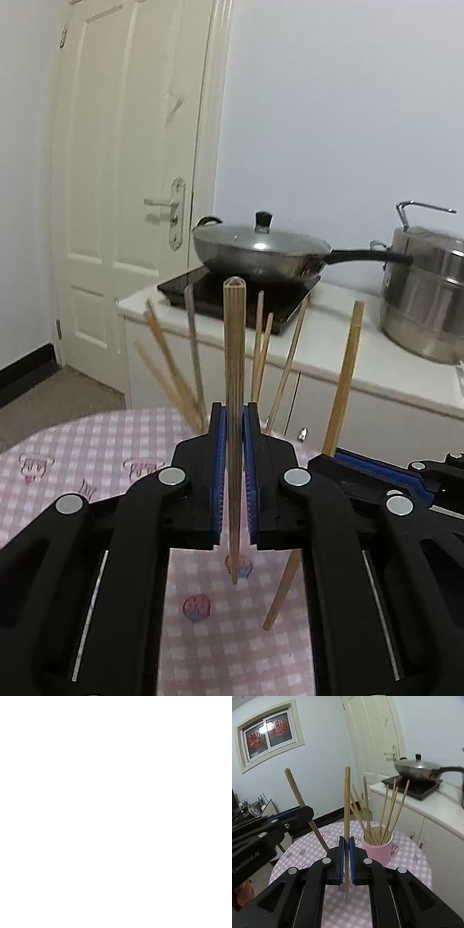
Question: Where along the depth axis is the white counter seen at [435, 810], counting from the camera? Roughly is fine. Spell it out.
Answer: Thirty centimetres.

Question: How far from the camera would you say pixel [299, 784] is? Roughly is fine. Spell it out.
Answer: One hundred twenty-one centimetres.

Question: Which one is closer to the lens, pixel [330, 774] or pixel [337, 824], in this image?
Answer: Pixel [337, 824].

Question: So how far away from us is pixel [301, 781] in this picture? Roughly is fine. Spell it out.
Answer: One hundred twenty-one centimetres.

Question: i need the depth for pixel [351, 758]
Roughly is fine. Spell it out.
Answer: One hundred thirty-three centimetres.

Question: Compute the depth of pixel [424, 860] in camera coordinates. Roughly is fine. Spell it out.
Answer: Twenty-two centimetres.

